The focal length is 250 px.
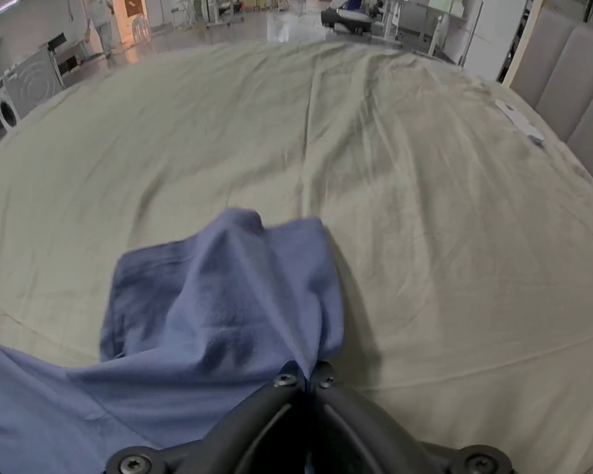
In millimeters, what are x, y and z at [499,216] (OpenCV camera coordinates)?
(203, -25, 195)

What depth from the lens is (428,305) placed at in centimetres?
14.9

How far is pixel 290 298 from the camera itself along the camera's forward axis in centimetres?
12.5

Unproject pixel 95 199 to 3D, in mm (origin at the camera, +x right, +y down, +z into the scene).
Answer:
(-215, -45, 209)

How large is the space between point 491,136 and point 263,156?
13.53 inches

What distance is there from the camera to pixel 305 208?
0.640ft

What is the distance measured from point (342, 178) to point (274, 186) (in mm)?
60

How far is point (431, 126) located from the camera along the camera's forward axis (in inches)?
11.04

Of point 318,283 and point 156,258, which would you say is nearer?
point 318,283

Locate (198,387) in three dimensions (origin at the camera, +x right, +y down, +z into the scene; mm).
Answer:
(-55, 81, 114)

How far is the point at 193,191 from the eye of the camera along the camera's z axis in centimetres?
20.8

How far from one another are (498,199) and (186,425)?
332mm

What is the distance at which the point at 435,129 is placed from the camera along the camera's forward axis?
0.277m

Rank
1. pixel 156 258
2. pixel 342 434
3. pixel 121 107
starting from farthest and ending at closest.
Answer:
1. pixel 121 107
2. pixel 156 258
3. pixel 342 434

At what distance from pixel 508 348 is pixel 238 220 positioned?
0.218 metres

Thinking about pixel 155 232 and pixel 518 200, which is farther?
pixel 518 200

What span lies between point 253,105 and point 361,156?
165 mm

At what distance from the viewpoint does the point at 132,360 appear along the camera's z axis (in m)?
0.111

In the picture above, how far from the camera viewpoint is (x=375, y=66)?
1.366 ft

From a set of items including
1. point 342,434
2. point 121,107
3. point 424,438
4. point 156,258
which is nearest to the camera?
point 342,434

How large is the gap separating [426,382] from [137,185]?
0.965ft

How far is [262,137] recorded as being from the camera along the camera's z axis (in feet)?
0.822

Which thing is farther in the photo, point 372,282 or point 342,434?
point 372,282
